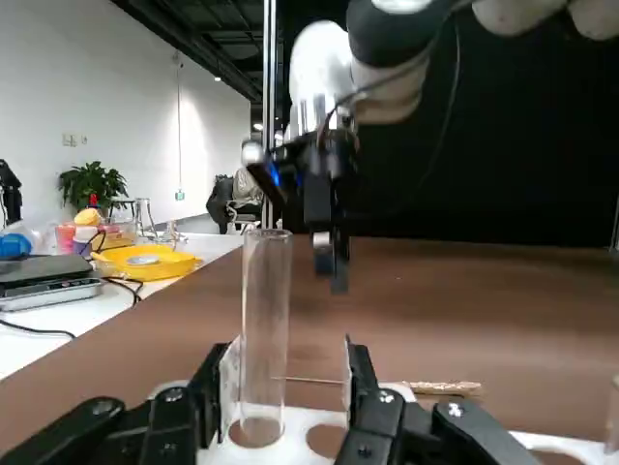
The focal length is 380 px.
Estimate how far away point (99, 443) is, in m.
0.094
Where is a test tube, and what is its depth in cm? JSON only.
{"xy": [267, 249], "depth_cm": 18.4}
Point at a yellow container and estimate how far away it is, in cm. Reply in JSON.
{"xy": [117, 262], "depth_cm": 73.8}
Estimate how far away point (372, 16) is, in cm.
38.9
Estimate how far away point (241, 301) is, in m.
0.601
